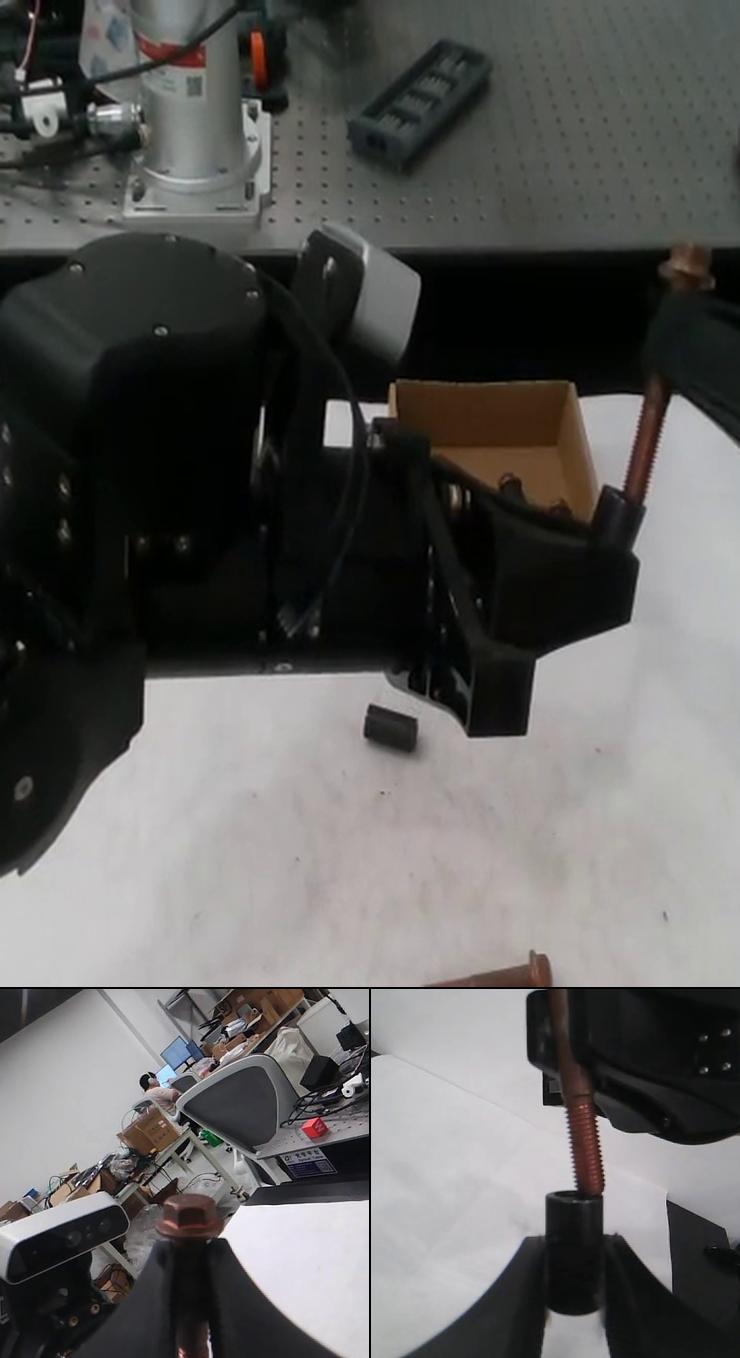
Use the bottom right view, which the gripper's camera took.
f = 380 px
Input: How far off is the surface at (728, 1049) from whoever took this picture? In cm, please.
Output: 12.2 centimetres.
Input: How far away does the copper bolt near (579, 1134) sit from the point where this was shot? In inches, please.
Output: 4.3 inches.
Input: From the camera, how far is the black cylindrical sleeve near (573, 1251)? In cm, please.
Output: 10.5 centimetres.
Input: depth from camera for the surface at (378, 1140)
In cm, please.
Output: 50.6 centimetres.
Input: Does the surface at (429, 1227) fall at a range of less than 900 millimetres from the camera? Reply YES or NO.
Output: YES.
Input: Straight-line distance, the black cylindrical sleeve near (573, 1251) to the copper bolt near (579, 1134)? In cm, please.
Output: 3.3 centimetres.
